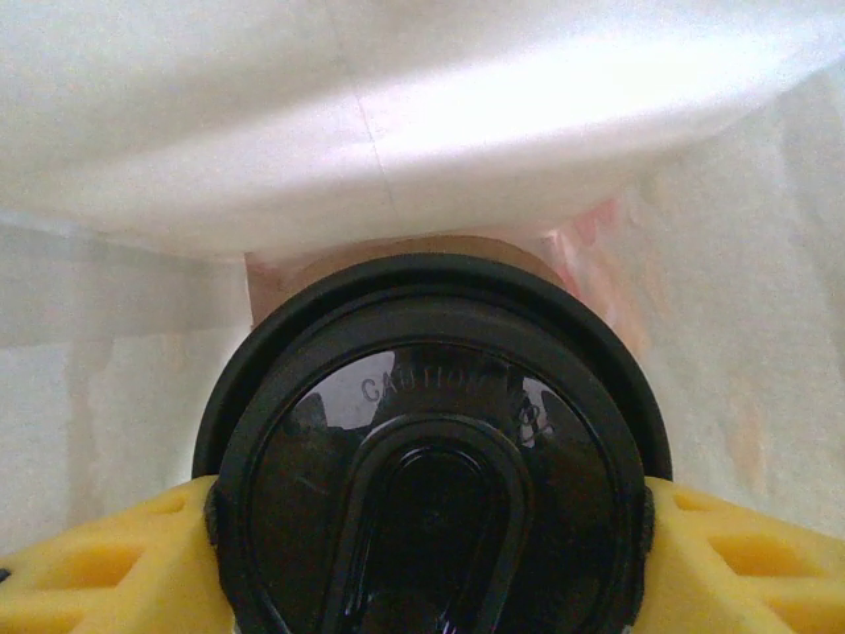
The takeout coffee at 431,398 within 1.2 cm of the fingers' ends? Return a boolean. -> false
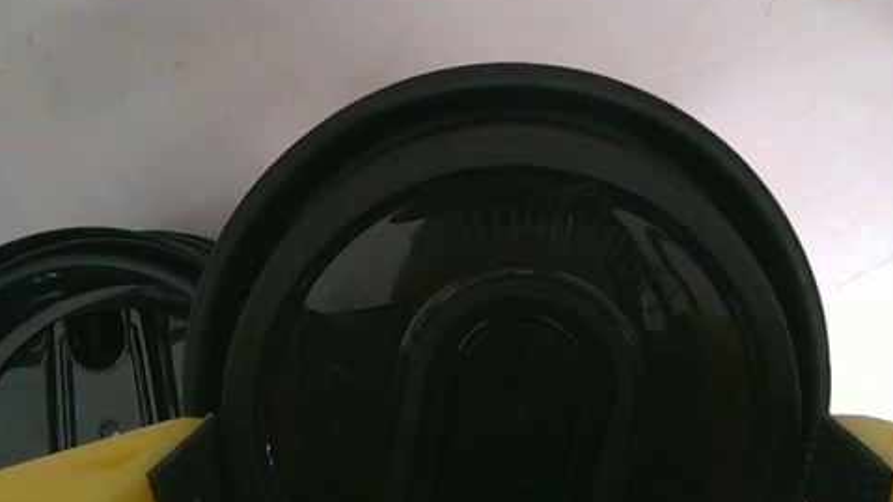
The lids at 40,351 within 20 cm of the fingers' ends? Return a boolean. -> true
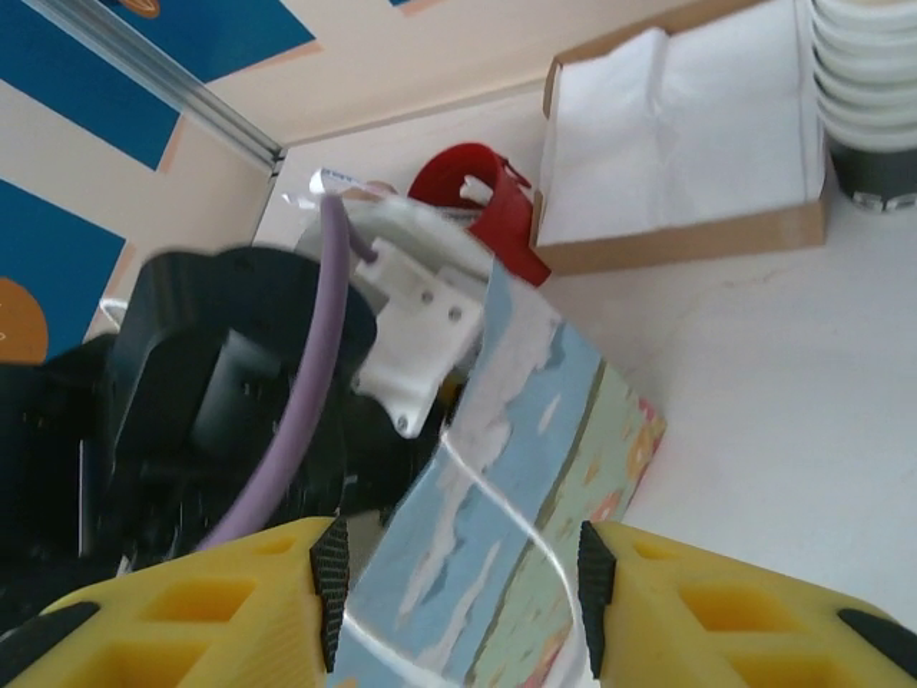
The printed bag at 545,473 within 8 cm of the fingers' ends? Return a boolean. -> false
